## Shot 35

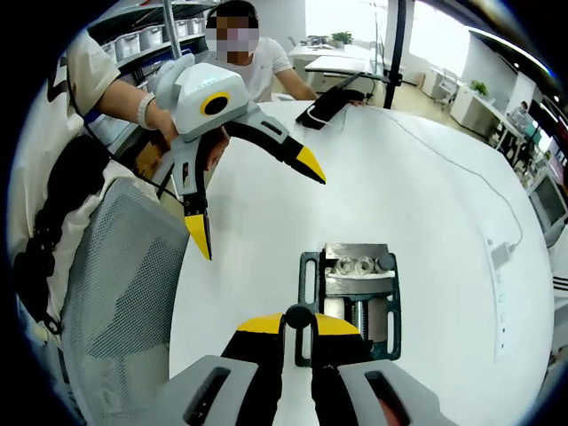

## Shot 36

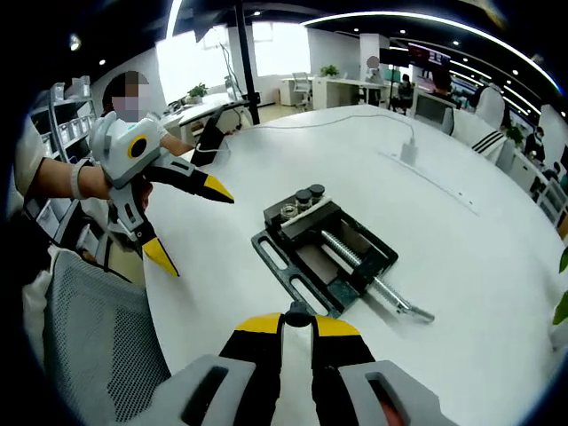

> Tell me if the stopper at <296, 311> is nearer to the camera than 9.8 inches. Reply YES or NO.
YES
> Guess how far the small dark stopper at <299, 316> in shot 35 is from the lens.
Roughly 4.7 inches from the viewpoint.
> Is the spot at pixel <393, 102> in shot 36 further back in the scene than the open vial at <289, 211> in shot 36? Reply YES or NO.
YES
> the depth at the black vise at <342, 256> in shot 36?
Estimated at 7.7 inches.
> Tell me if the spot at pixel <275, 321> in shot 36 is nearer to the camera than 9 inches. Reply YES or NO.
YES
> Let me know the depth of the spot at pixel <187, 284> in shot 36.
About 8.5 inches from the camera.
